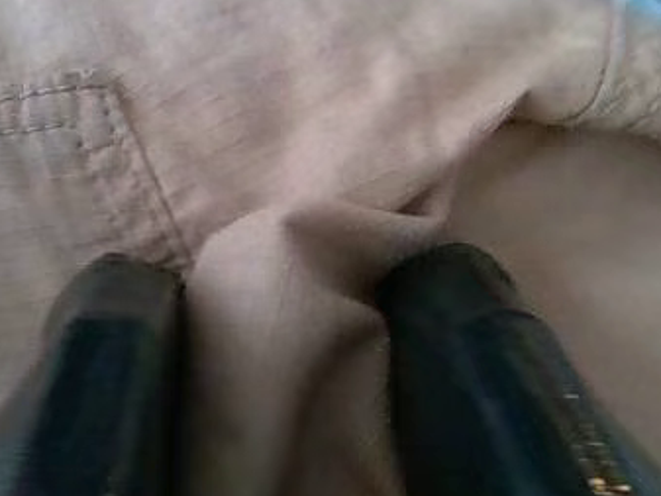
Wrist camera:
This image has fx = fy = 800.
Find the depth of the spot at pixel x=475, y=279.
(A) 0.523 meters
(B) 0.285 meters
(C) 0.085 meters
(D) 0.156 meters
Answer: C
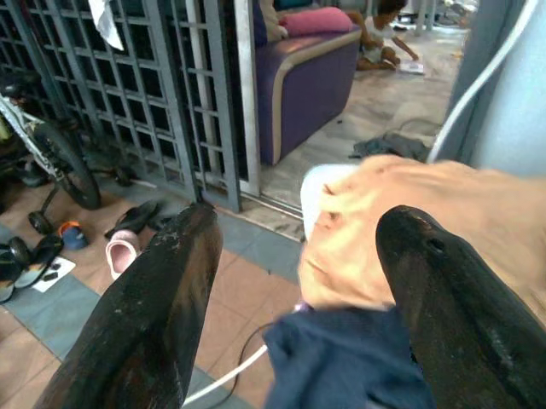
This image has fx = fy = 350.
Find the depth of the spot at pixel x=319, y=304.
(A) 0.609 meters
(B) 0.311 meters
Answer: B
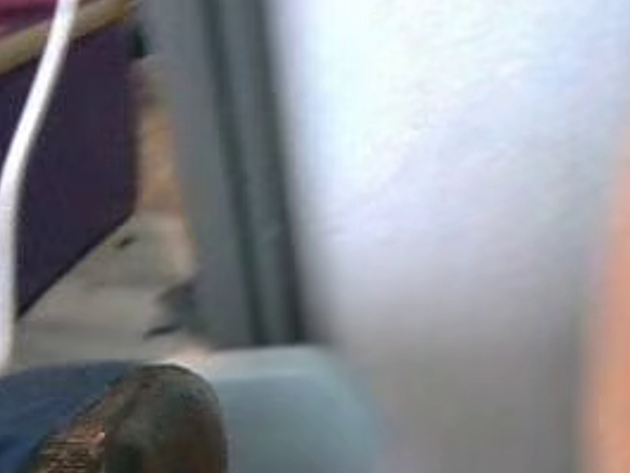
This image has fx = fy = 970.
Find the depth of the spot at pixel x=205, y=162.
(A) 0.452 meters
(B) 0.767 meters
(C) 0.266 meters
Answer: B
